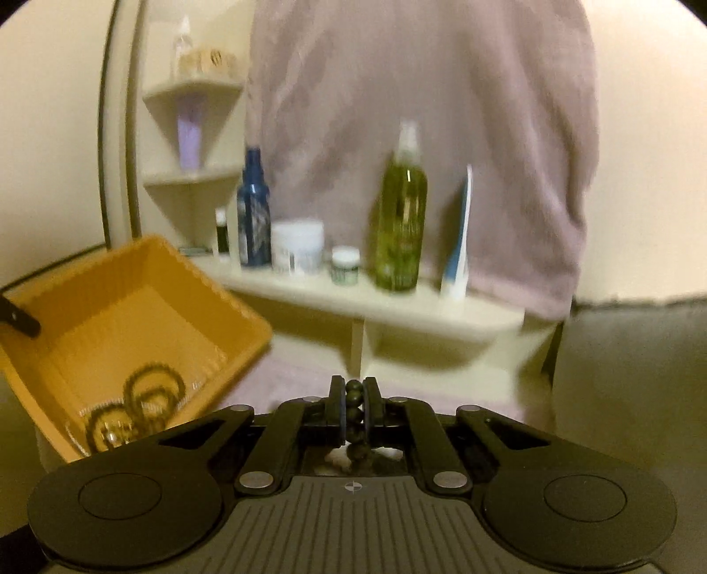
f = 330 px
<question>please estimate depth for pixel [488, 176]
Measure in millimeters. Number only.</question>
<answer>312</answer>
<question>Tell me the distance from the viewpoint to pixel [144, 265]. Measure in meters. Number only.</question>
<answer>0.373</answer>
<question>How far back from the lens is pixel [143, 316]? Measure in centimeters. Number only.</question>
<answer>36.0</answer>
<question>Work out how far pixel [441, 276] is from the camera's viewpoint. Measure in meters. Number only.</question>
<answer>0.373</answer>
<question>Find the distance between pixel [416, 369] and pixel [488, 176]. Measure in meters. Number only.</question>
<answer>0.244</answer>
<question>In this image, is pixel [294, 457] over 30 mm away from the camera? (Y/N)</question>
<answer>Y</answer>
